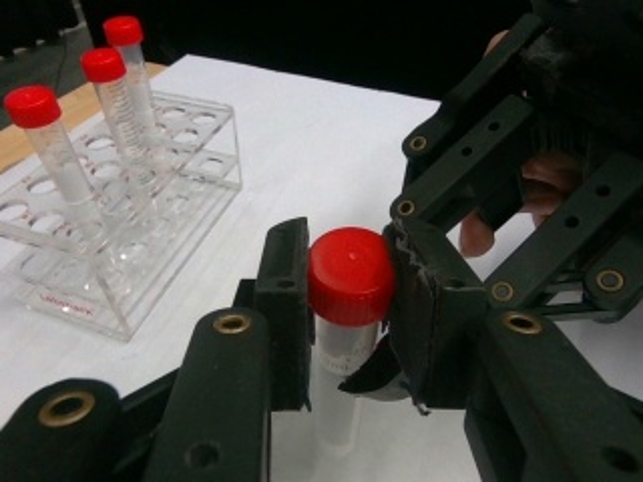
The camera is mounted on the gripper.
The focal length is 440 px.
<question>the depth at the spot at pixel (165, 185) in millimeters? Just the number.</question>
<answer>249</answer>
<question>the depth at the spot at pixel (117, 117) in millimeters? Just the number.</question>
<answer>247</answer>
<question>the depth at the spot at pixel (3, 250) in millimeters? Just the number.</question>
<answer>248</answer>
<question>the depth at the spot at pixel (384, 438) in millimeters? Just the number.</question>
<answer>215</answer>
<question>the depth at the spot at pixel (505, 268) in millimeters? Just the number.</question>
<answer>107</answer>
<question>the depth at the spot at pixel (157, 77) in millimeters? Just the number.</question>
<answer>500</answer>
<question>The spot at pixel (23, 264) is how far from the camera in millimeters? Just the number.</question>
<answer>246</answer>
